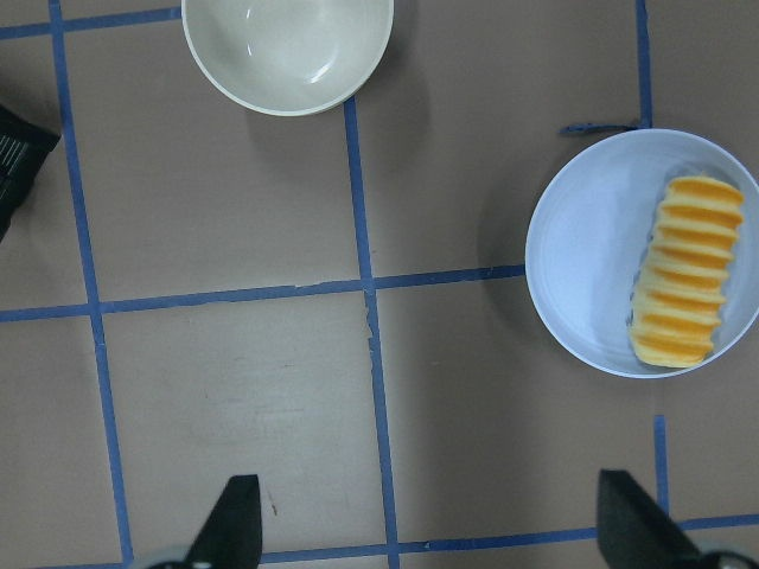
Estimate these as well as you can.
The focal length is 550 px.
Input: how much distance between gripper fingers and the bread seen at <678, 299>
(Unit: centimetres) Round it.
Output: 36 centimetres
